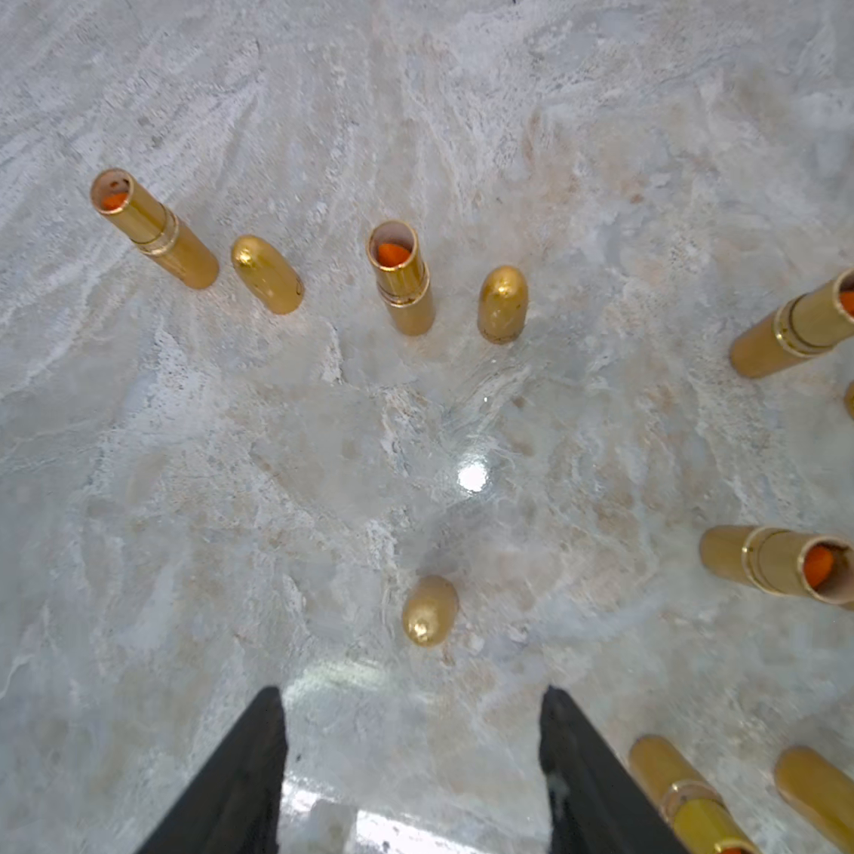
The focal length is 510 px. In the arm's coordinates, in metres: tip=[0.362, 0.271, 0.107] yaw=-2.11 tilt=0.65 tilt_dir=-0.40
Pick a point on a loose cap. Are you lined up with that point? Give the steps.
Loose cap: at (431, 609)
Going straight down, the gripper lands at: (444, 637)
Gap right in the picture ≈ -0.004 m
Gap up in the picture ≈ 0.007 m
Picture right, in the arm's axes = (cos(yaw), sin(yaw)) = (cos(-2.11), sin(-2.11)) = (-0.513, -0.858)
Picture up, in the arm's axes = (-sin(yaw), cos(yaw)) = (0.858, -0.513)
Move = gap right × picture right + gap up × picture up = -0.004 × (-0.513, -0.858) + 0.007 × (0.858, -0.513) = (0.008, 0.000) m
Target = tip + move = (0.362, 0.271) + (0.008, 0.000) = (0.370, 0.271) m
Length of the move = √(0.008² + 0.000²) = 0.008 m
Lined up (within 0.02 m)? 0.008 < 0.02, so yes
